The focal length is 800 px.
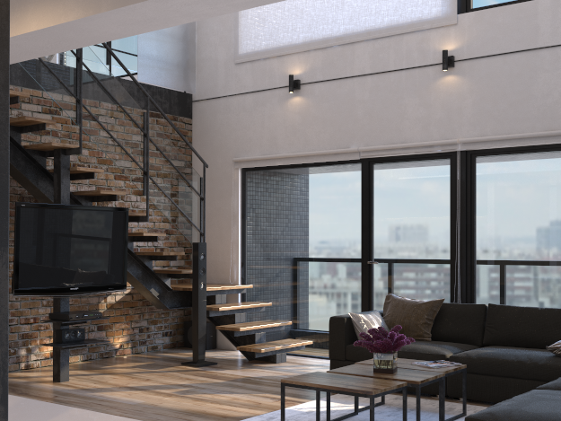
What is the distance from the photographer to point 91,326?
8.01 meters

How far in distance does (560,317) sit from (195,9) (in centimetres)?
416

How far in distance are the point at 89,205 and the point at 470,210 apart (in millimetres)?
3517

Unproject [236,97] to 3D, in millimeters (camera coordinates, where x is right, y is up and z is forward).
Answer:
(-496, 1266, 8959)

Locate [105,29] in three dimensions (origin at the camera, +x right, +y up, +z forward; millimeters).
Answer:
(-847, 876, 3851)

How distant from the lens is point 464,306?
6822mm

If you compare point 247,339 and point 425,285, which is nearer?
point 425,285

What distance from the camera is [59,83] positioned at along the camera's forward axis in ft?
21.6

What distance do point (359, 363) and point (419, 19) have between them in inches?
144

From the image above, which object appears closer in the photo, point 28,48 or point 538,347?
point 28,48

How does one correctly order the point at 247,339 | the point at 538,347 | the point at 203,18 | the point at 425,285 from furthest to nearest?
the point at 247,339 > the point at 425,285 > the point at 538,347 > the point at 203,18

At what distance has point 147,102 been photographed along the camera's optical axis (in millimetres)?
7344

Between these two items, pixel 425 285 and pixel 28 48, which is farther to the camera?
pixel 425 285

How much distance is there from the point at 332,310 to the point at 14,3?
506 cm

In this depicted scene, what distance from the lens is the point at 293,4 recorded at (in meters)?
8.54

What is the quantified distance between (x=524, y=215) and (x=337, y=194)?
192 centimetres

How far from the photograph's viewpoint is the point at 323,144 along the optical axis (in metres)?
8.26

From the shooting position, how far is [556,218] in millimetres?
6945

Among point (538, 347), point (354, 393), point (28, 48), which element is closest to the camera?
point (28, 48)

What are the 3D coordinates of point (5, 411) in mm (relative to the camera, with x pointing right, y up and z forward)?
(-653, -478, 1851)

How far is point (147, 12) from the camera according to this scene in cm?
358

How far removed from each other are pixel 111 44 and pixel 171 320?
3105 mm

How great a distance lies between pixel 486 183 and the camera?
732 centimetres
